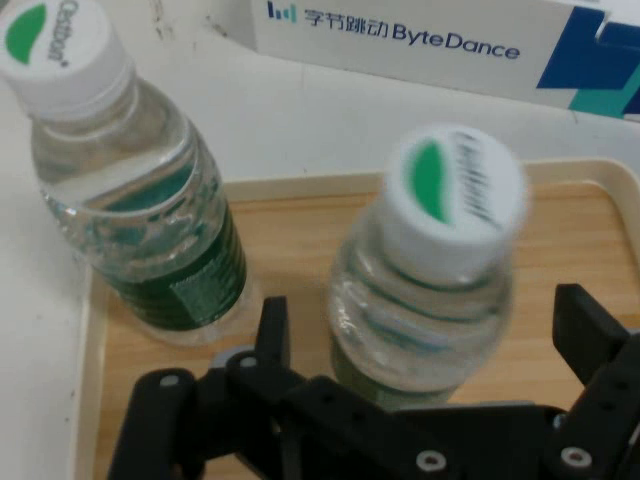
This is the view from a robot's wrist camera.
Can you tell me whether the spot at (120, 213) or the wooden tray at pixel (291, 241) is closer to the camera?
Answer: spot at (120, 213)
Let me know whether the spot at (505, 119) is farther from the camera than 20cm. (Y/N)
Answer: Y
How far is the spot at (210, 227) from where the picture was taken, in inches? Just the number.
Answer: 8.8
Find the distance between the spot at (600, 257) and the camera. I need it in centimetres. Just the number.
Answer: 33.2
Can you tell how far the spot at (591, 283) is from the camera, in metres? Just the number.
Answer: 0.325
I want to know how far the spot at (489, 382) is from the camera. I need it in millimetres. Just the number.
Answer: 300
